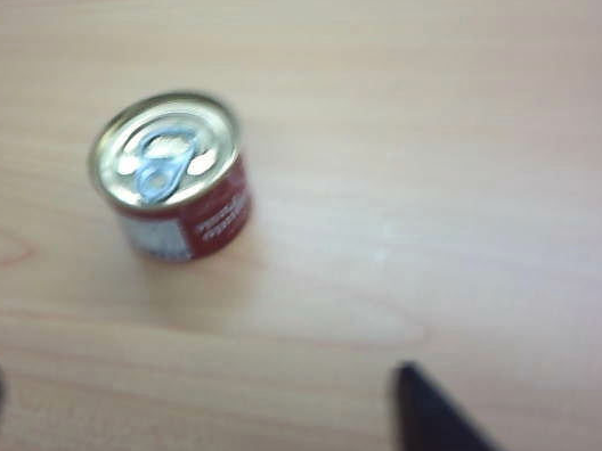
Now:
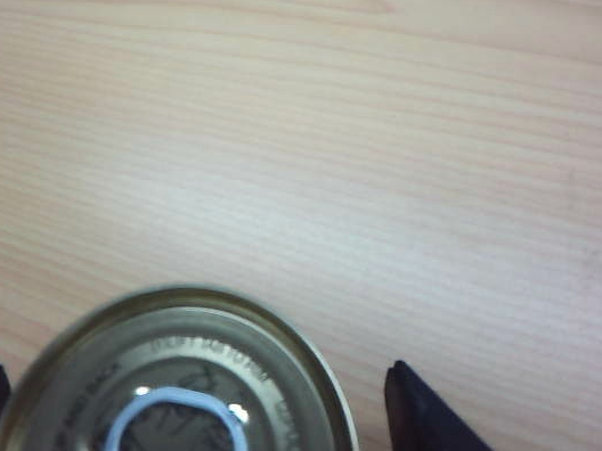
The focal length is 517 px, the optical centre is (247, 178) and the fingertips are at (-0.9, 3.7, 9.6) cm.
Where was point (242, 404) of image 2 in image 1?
[197, 128]
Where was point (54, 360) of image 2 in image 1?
[119, 118]
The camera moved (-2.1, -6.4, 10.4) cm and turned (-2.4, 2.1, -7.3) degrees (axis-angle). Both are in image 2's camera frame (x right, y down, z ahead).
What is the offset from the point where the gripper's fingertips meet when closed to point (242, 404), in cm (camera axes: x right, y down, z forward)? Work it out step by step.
In image 1: (197, 128)
Lens distortion: small
With the camera's turn undone = (197, 128) rotated by (2.4, -2.1, 7.3) degrees = (186, 99)
Disparity in y = 99 − 404 = -305 px
Pixels from centre = 99 − 178 = -79 px
Depth = (focal length × move down − pixels from centre × move ahead) ÷ disparity = (517 × (-6.4) − (-79) × 10.4) ÷ (-305) = (-3308.8 − (-821.6)) ÷ (-305) = -2487.2 ÷ (-305) = 8.2 cm
Right of the camera = (x − centre x) × depth ÷ focal length = (242 − 247) × 8.2 ÷ 517 = -0.1 cm
Down from the camera = (y − centre y) × depth ÷ focal length = (404 − 178) × 8.2 ÷ 517 = 3.6 cm
Offset = (right, down, depth) − fingertips = (-0.1, 3.6, 8.2) − (-0.9, 3.7, 9.6) = (0.8, -0.1, -1.4) cm
If I closed now, would that point be between the fingertips? yes
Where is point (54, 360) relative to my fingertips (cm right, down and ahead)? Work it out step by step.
In image 1: (119, 118)
Lens distortion: small
With the camera's turn undone = (119, 118) rotated by (2.4, -2.1, 7.3) degrees = (108, 78)
Disparity in y = 78 − 360 = -282 px
Pixels from centre = 78 − 178 = -100 px
Depth = (focal length × move down − pixels from centre × move ahead) ÷ disparity = (517 × (-6.4) − (-100) × 10.4) ÷ (-282) = (-3308.8 − (-1040)) ÷ (-282) = -2268.8 ÷ (-282) = 8.0 cm
Right of the camera = (x − centre x) × depth ÷ focal length = (54 − 247) × 8.0 ÷ 517 = -3.0 cm
Down from the camera = (y − centre y) × depth ÷ focal length = (360 − 178) × 8.0 ÷ 517 = 2.8 cm
Offset = (right, down, depth) − fingertips = (-3.0, 2.8, 8.0) − (-0.9, 3.7, 9.6) = (-2.1, -0.9, -1.6) cm
If I closed now, would that point be between the fingertips? maybe
